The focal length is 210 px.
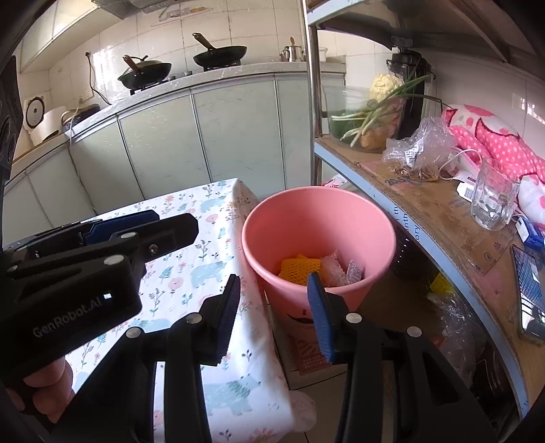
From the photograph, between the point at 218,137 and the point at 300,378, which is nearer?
the point at 300,378

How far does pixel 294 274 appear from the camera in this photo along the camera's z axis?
41.1 centimetres

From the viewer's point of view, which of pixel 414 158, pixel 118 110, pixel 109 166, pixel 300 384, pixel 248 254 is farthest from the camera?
pixel 109 166

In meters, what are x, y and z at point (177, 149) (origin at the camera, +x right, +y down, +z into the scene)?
(-0.466, -0.370, 0.903)

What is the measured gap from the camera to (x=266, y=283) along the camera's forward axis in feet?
0.854

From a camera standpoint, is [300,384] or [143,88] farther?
[143,88]

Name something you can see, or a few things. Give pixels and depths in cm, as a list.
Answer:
- trash (300, 268): 41.4 cm
- pink bucket (341, 211): 37.9 cm

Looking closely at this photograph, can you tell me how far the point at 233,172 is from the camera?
3.477 feet

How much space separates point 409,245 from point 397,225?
0.311 m

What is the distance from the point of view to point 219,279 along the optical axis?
251mm

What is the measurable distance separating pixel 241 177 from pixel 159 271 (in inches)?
34.59

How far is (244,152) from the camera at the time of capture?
101.1 centimetres

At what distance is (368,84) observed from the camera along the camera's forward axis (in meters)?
0.724

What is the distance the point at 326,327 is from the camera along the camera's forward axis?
7.4 centimetres

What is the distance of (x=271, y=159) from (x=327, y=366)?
3.183 feet

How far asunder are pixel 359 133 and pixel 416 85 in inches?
8.24

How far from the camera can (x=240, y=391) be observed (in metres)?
0.137

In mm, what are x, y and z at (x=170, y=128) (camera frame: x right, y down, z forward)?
(-486, -455, 835)
